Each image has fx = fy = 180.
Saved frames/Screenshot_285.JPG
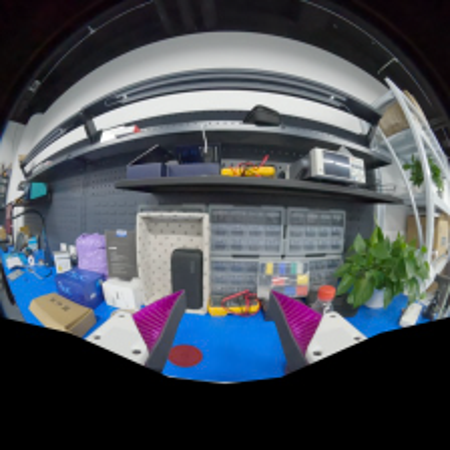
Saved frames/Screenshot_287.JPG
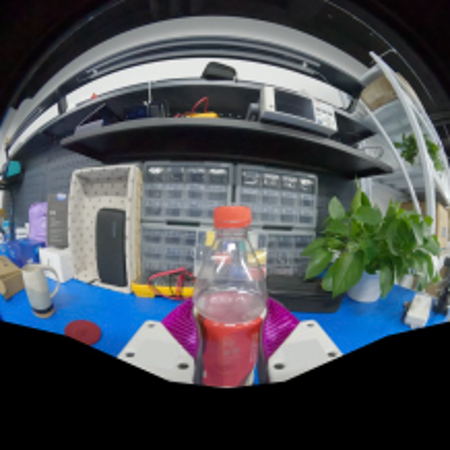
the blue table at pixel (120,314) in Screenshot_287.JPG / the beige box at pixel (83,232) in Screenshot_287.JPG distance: 34.5 cm
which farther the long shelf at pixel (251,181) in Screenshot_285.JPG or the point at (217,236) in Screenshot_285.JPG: The point at (217,236) in Screenshot_285.JPG
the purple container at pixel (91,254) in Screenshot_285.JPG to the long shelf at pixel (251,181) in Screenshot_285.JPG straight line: 69.5 cm
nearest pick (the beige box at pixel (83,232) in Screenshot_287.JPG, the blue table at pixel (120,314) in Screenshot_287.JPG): The blue table
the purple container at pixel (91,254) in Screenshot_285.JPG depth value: 57.0 cm
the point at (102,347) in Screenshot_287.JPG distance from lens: 18.7 cm
